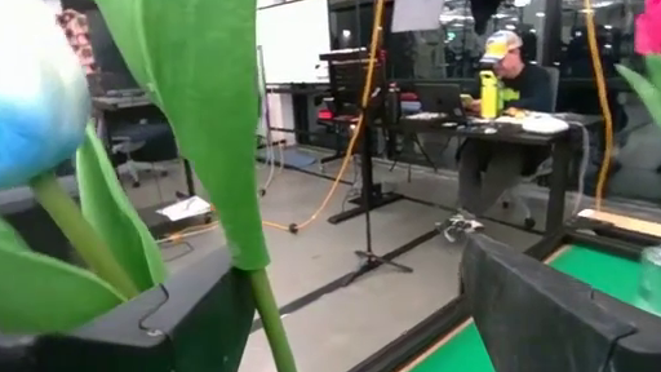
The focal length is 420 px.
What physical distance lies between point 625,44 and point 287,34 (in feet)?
10.033

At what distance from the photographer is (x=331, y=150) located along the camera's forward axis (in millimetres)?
4706

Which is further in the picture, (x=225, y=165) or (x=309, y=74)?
(x=309, y=74)

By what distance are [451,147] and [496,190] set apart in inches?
46.16

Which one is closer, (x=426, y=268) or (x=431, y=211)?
(x=426, y=268)

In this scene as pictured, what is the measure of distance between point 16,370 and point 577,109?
11.810ft

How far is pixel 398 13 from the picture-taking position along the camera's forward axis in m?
3.270

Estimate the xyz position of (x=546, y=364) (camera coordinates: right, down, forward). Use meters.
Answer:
(0.038, 0.031, 0.073)

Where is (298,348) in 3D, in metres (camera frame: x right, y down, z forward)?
(-0.130, 0.658, 1.704)

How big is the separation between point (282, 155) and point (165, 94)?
468.1cm

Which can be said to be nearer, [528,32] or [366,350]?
[366,350]

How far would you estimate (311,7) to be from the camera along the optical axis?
13.575ft

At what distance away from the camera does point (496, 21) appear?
10.800 feet

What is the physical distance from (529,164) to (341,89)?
127.5cm

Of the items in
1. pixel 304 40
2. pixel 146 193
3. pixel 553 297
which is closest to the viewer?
pixel 553 297

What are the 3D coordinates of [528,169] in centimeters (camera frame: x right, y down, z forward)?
(125.8, -10.3, 264.8)

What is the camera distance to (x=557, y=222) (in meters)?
2.205

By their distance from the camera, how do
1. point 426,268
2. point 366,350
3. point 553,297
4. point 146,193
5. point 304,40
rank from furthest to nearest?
1. point 304,40
2. point 146,193
3. point 426,268
4. point 366,350
5. point 553,297

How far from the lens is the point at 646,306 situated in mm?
420

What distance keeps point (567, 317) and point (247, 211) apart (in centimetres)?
5.9

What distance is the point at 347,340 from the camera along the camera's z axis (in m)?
1.725

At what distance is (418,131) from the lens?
2179mm

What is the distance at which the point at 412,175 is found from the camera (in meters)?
3.802
